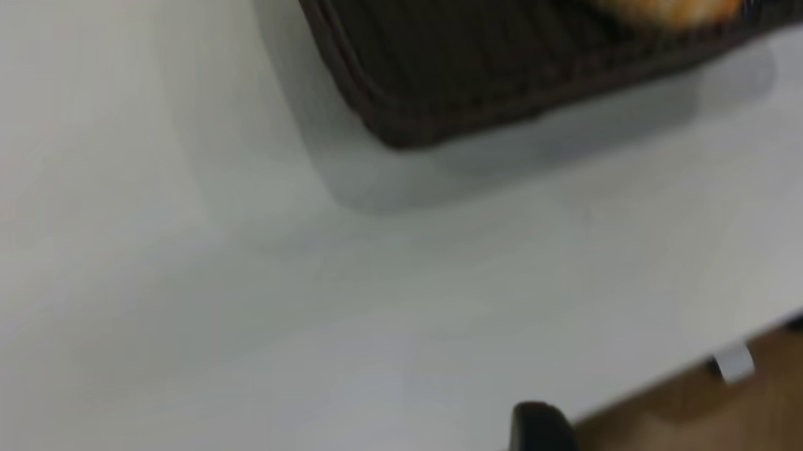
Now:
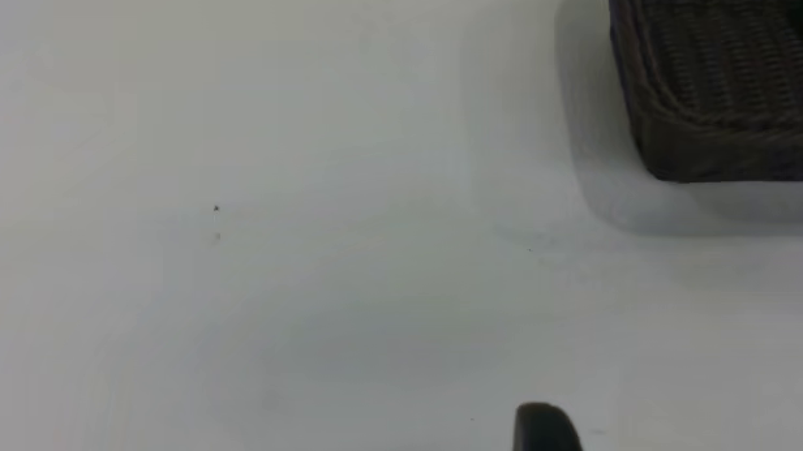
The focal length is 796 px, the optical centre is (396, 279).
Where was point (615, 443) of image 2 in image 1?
[408, 439]
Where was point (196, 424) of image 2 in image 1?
out of view
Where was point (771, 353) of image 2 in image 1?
[531, 306]
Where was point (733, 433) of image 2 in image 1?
[512, 395]
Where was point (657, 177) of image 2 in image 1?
[395, 148]
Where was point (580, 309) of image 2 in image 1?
[347, 309]
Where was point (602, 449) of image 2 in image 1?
[397, 448]
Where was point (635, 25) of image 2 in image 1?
[326, 12]
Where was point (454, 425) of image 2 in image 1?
out of view
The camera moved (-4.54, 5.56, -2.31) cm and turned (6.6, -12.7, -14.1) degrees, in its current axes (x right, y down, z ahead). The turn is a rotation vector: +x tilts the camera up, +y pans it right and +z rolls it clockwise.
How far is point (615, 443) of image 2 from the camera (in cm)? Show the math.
Match in image 1: (408, 439)
Lens distortion: small
Without the rotation = (408, 439) rotated by (-6.6, 12.7, 14.1) degrees = (536, 562)
Disparity in y = 562 - 443 = 119 px
Pixels from centre = 562 - 279 = 283 px
Depth = (focal length * move down - pixels from centre * move ahead) / disparity = (796 * 5.56 - 283 * (-2.31)) / 119 = (4425.76 - (-653.73)) / 119 = 5079.49 / 119 = 42.7 cm
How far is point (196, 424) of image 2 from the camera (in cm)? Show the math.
Match in image 1: out of view, so can't triangulate
Depth ~ 43.4 cm
